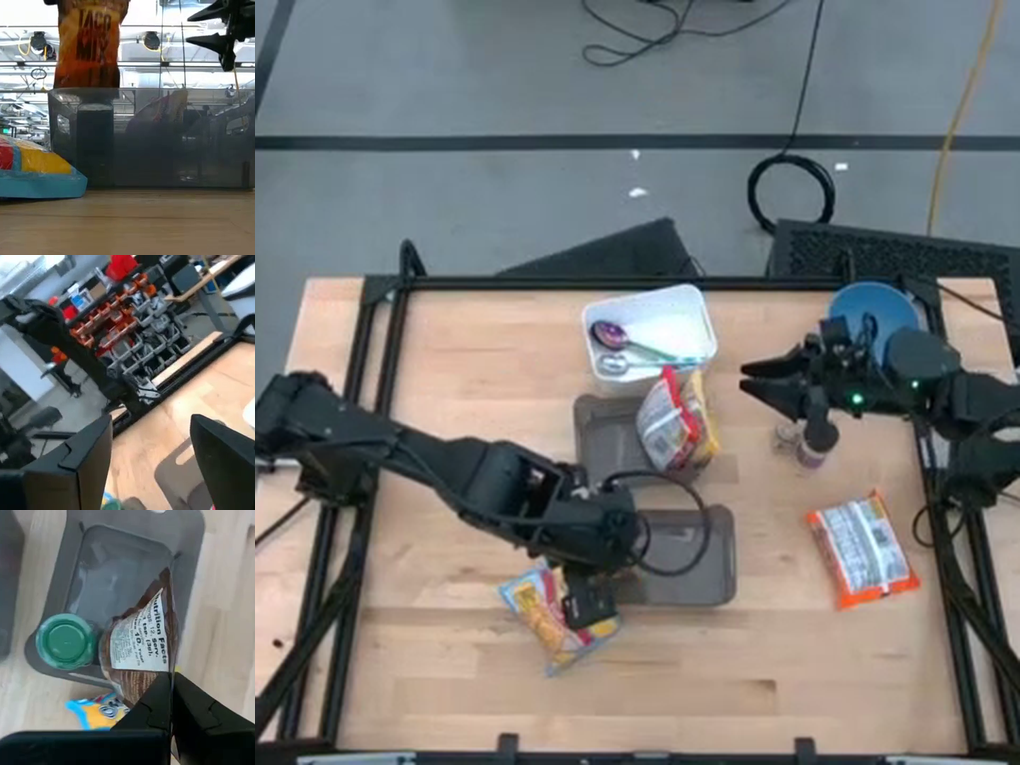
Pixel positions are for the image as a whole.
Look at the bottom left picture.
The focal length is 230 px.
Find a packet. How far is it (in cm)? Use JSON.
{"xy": [143, 641], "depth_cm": 11.9}
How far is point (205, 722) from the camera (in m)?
0.061
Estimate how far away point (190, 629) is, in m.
0.311
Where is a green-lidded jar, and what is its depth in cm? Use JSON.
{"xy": [64, 641], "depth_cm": 17.7}
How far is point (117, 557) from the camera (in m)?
0.298
